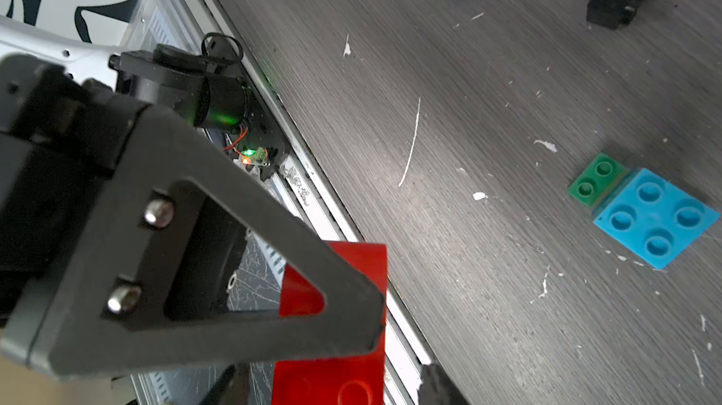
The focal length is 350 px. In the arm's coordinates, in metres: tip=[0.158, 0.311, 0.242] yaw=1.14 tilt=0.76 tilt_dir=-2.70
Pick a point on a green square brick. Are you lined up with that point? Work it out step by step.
Green square brick: pixel (604, 173)
Going straight down, the gripper lands at: (351, 373)
Error right in the image ~ 0.060 m
Error up in the image ~ 0.056 m
Image right, in the arm's axes = (cos(yaw), sin(yaw)) = (cos(1.14), sin(1.14)) = (0.418, 0.909)
Image up, in the arm's axes = (-sin(yaw), cos(yaw)) = (-0.909, 0.418)
Move = error right * image right + error up * image up = 0.060 * (0.418, 0.909) + 0.056 * (-0.909, 0.418) = (-0.026, 0.078) m
Target = tip + move = (0.158, 0.311) + (-0.026, 0.078) = (0.132, 0.389) m
Distance to move = sqrt((-0.026)**2 + 0.078**2) = 0.082 m
Lined up (within 0.02 m)? 0.082 >= 0.02, so no
